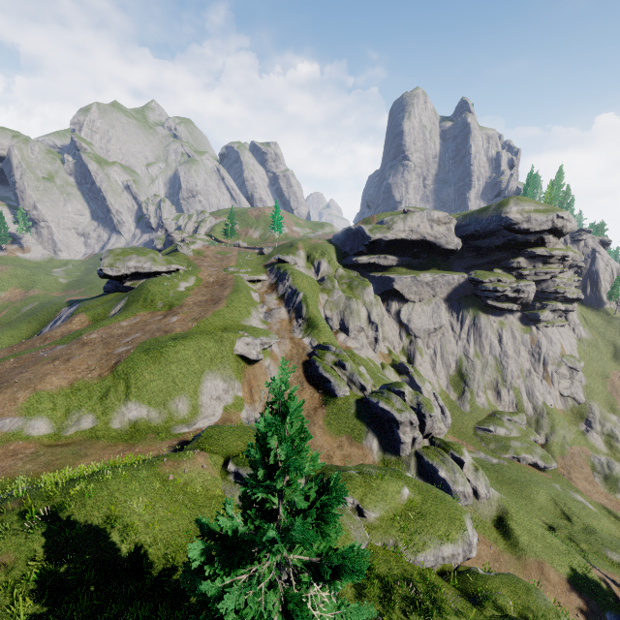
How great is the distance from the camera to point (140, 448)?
2475cm

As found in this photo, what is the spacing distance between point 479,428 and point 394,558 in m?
47.0

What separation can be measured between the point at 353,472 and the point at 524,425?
50.9 metres

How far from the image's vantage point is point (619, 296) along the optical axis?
70.8 m

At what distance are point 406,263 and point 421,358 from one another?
20.9 meters

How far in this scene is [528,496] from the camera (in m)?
40.8

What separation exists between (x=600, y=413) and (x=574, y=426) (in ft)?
20.7

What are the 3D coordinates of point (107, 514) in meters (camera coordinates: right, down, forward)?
(-10.02, 10.12, 15.30)

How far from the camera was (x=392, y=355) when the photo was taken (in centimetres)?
5847

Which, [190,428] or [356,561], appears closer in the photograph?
[356,561]

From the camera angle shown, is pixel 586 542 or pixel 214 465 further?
pixel 586 542

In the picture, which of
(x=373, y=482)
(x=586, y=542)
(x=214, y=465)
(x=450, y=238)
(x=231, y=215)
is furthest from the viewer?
(x=231, y=215)

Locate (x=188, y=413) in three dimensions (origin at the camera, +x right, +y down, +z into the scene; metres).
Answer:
(-11.51, 9.77, 29.36)

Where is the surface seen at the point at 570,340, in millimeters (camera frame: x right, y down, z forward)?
(56112, 6583, 66875)

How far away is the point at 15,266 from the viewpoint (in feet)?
250

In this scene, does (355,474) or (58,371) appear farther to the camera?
(58,371)

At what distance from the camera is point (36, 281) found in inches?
2943

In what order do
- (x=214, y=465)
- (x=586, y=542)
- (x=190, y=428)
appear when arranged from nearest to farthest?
(x=214, y=465), (x=190, y=428), (x=586, y=542)

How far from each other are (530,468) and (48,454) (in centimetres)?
6077

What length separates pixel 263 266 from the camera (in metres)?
64.1

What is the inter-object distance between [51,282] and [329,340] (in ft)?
249

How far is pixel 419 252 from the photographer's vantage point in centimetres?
6731

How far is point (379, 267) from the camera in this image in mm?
68875
